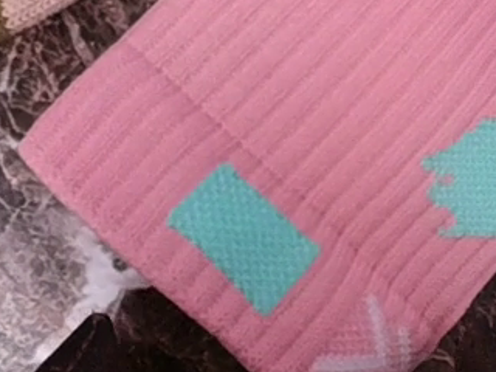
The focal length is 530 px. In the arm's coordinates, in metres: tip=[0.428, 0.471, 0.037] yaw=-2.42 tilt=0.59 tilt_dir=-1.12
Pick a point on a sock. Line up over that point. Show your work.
Sock: at (338, 123)
Spot straight below the gripper: (291, 331)
Error right in the picture ≈ 0.009 m
Error up in the picture ≈ 0.035 m
Picture right, in the arm's axes = (cos(yaw), sin(yaw)) = (cos(-2.42), sin(-2.42)) = (-0.751, -0.661)
Picture up, in the arm's axes = (-sin(yaw), cos(yaw)) = (0.661, -0.751)
Move = error right × picture right + error up × picture up = 0.009 × (-0.751, -0.661) + 0.035 × (0.661, -0.751) = (0.016, -0.032) m
Target = tip + move = (0.428, 0.471) + (0.016, -0.032) = (0.444, 0.439) m
Length of the move = √(0.016² + (-0.032)²) = 0.036 m
Lined up before the move (within 0.02 m)? 0.036 ≥ 0.02, so no
